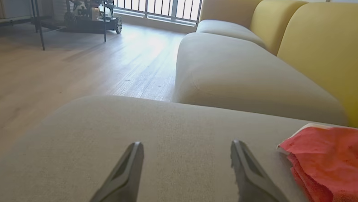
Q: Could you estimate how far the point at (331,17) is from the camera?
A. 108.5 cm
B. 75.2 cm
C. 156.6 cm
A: A.
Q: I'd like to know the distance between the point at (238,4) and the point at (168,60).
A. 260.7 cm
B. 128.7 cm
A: B.
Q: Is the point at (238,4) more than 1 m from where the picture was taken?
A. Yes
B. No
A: A.
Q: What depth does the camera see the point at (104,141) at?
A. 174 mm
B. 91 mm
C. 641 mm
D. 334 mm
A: D.
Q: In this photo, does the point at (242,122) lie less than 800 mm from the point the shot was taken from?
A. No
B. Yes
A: B.
